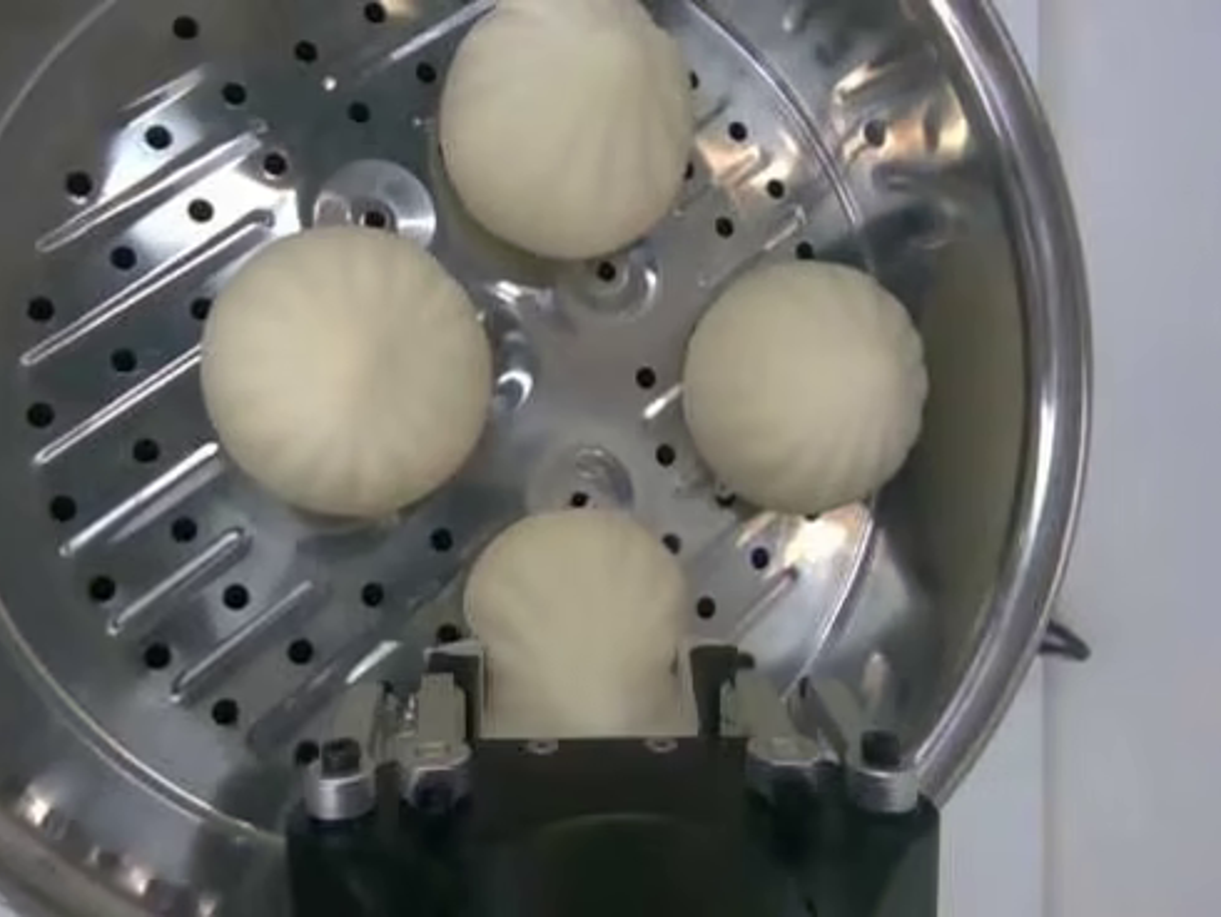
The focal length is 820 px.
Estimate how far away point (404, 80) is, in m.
0.241
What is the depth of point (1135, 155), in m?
0.454
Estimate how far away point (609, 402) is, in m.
0.245
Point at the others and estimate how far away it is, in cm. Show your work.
Position in the image: (347, 370)
Endpoints: (242, 267), (450, 475)
Size in the image = √((450 − 242)² + (475 − 267)²) = 294 px
Physical size ≈ 7.5 cm
Distance from the camera = focal length × physical size / size in the image = 820 × 7.5 / 294 = 20.9 cm
